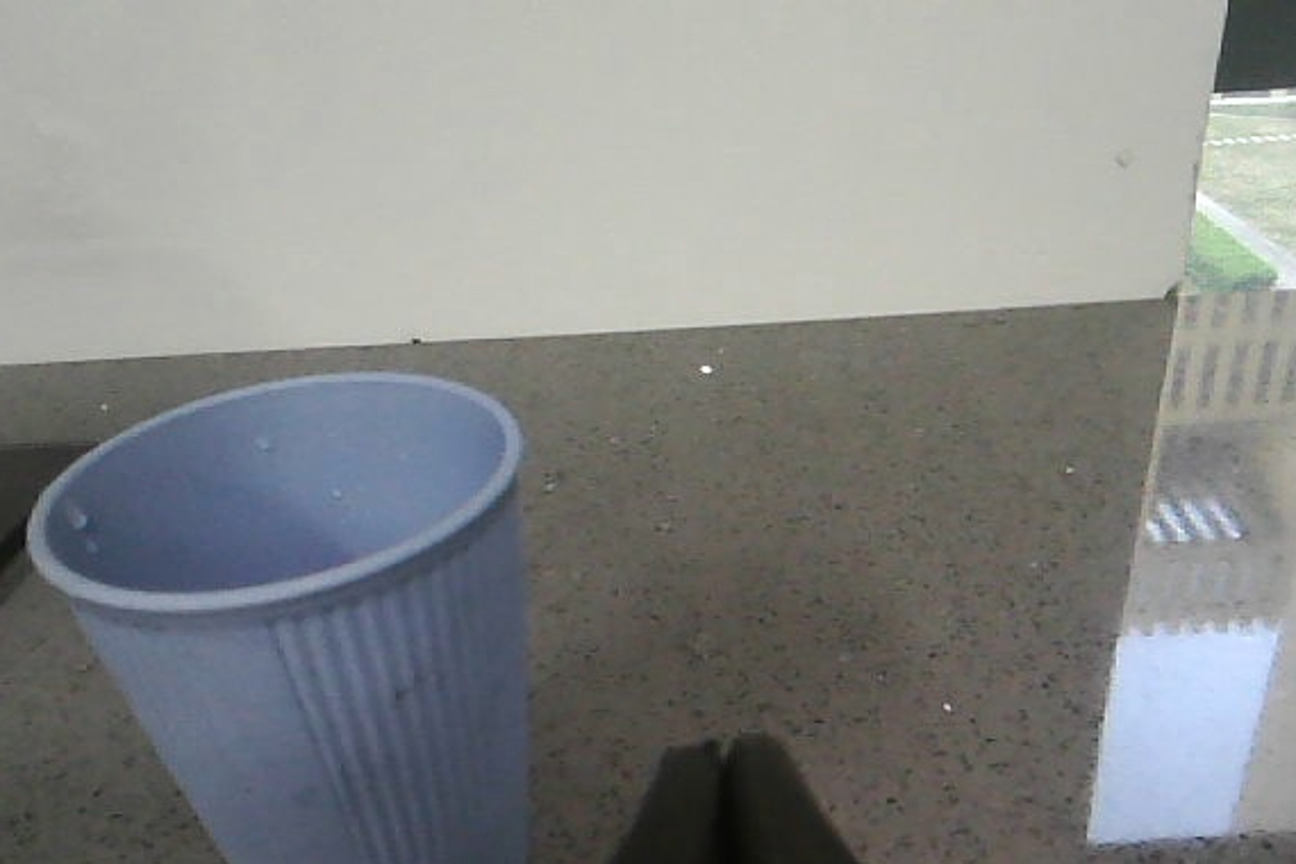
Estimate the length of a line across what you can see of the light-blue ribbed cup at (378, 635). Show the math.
Physical size ≈ 7.1 cm
Edge pixels: (171, 770), (518, 545)
Size in pixels = √((518 − 171)² + (770 − 545)²) = 414 px
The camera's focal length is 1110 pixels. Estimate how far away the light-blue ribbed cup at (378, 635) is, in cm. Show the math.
Depth = focal length × physical size / size in pixels = 1110 × 7.1 / 414 = 19.0 cm
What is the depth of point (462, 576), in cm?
18.6
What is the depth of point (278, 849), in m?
0.20
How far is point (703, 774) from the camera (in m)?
0.10
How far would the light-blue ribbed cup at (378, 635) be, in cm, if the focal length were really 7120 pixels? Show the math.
Depth = focal length × physical size / size in pixels = 7120 × 7.1 / 414 = 122.1 cm
